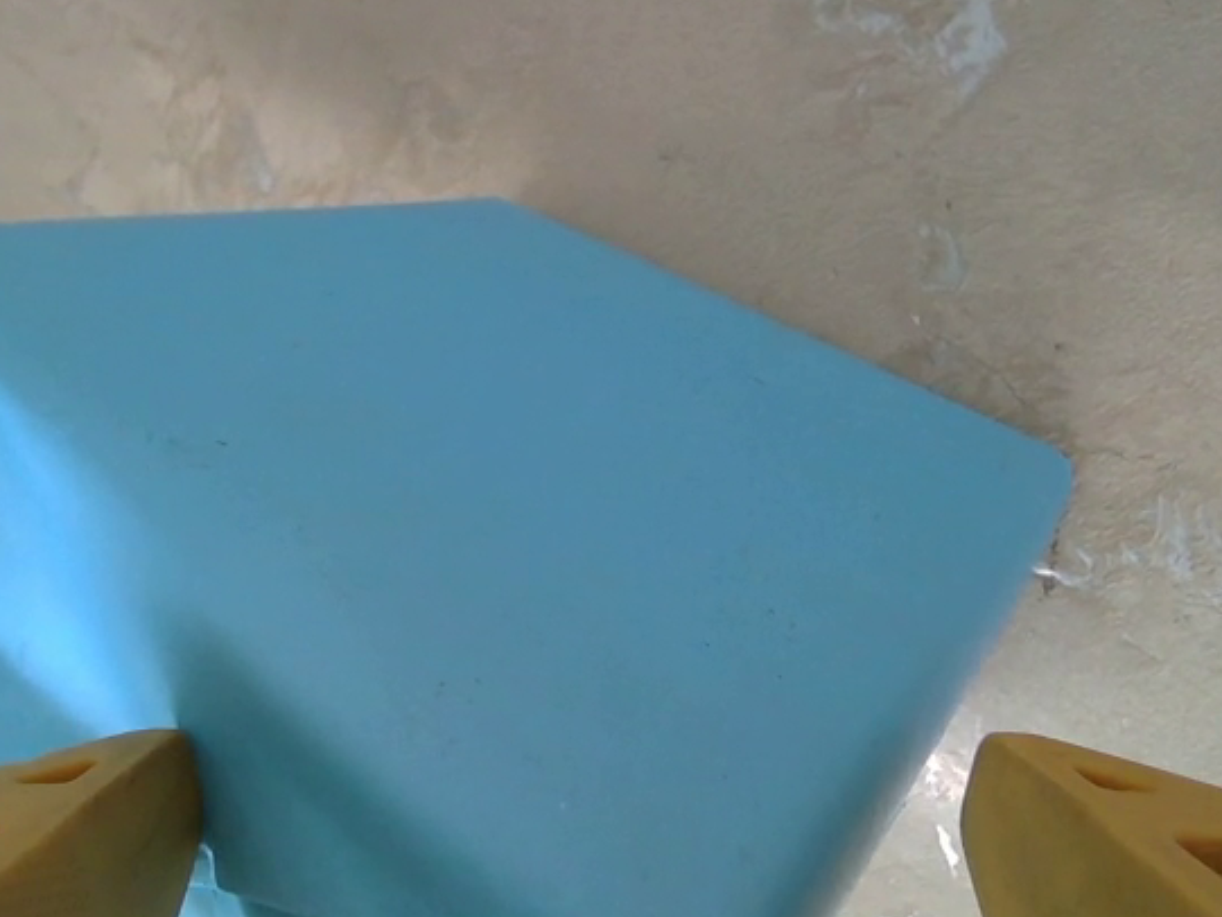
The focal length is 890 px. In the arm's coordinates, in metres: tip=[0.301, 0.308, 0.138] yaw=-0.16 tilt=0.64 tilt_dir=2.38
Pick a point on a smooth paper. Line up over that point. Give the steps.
Smooth paper: at (493, 595)
Going straight down, the gripper lands at: (584, 774)
Error right in the picture: about -0.005 m
Error up in the picture: about 0.020 m
Picture right, in the arm's axes = (cos(yaw), sin(yaw)) = (cos(-0.16), sin(-0.16)) = (0.987, -0.159)
Picture up, in the arm's axes = (-sin(yaw), cos(yaw)) = (0.159, 0.987)
Move = error right * picture right + error up * picture up = -0.005 * (0.987, -0.159) + 0.020 * (0.159, 0.987) = (-0.002, 0.021) m
Target = tip + move = (0.301, 0.308) + (-0.002, 0.021) = (0.299, 0.329) m
Length of the move = sqrt((-0.002)^2 + 0.021^2) = 0.021 m
Lined up before the move (within 0.02 m)? 0.021 >= 0.02, so no
